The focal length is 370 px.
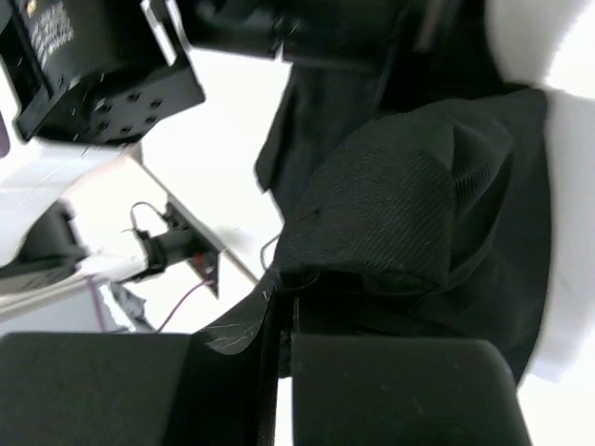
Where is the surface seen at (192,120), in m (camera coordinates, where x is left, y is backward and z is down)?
(0.174, -0.561, -0.154)

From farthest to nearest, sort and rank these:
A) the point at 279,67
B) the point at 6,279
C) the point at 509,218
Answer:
the point at 279,67, the point at 6,279, the point at 509,218

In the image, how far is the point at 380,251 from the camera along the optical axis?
0.276ft

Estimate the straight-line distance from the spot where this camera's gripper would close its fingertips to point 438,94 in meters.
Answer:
0.139

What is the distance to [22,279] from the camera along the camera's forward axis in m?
0.314

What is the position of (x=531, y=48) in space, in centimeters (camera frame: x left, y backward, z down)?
(-13.7, -21.9, -10.4)

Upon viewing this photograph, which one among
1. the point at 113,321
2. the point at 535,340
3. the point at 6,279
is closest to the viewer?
the point at 535,340

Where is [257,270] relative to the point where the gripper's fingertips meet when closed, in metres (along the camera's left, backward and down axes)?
(0.067, -0.395, 0.056)

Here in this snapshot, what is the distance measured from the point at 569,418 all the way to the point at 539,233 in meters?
0.147

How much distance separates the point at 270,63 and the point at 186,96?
9.27 inches

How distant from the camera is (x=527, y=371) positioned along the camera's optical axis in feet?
0.902

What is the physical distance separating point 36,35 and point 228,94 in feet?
1.058

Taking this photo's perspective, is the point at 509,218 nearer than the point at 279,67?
Yes

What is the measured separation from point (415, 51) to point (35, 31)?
0.176m

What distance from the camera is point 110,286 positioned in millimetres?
1002

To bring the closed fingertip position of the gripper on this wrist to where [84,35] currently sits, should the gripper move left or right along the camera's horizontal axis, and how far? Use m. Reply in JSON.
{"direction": "left", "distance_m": 0.088}

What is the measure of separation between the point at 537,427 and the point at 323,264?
1.006 feet

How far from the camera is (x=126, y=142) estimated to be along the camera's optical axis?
0.209 meters

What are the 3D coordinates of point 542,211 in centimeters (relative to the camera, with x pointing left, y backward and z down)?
(-15.1, -23.0, -0.6)

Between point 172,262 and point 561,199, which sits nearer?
point 561,199

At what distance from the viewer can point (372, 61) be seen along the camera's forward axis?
0.626 ft

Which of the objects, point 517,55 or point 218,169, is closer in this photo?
point 517,55

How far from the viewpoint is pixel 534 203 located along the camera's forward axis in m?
0.227

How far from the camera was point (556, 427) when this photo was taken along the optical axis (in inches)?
10.78

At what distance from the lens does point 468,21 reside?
208 millimetres

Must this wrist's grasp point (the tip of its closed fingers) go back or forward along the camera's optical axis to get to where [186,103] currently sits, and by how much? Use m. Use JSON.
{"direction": "forward", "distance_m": 0.042}

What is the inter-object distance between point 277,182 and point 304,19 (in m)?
0.254
